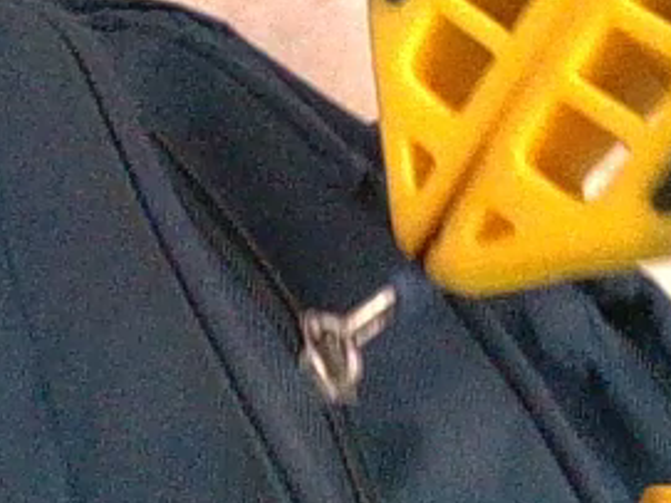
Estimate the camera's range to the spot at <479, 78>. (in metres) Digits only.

0.133

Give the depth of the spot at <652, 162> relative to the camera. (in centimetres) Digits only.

11.1

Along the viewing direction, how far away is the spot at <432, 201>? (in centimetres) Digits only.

13.3

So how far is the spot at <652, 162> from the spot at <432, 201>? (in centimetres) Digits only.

3.1

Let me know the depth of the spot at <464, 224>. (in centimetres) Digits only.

13.0

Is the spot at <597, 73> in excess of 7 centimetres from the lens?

Yes

